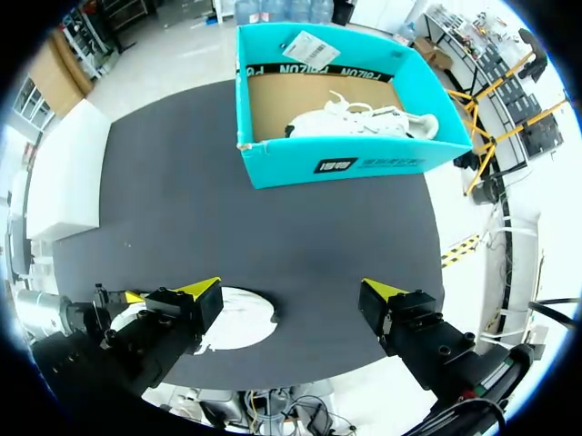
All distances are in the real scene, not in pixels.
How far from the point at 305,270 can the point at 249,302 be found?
0.359ft

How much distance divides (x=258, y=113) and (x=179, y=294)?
0.368 meters

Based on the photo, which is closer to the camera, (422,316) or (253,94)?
(422,316)

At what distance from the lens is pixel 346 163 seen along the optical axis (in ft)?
0.886

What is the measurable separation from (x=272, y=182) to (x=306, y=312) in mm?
235

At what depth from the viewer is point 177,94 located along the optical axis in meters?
0.348

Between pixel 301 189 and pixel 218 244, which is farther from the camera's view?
pixel 301 189

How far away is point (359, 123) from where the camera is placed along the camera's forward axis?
269mm

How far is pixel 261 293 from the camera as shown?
309 mm

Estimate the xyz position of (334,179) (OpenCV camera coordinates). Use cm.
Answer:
(7.6, -6.4, 34.5)

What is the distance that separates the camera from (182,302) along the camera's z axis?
0.065 m

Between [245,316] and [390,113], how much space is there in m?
0.402

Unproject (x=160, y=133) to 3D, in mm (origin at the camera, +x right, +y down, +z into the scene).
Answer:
(-297, -183, 331)

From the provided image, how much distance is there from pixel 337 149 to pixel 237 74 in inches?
6.41

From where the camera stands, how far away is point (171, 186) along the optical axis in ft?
1.046

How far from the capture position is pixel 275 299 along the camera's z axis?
310 mm

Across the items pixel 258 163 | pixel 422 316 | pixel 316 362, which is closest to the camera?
pixel 422 316

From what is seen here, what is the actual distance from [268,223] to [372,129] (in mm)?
233

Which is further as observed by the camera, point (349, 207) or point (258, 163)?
point (349, 207)

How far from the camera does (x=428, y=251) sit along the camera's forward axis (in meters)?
0.352

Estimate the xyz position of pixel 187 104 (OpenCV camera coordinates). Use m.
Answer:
(-0.243, -0.254, 0.346)

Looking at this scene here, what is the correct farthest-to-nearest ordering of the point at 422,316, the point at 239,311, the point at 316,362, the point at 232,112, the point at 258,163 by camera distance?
the point at 232,112, the point at 316,362, the point at 239,311, the point at 258,163, the point at 422,316

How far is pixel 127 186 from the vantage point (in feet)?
1.008
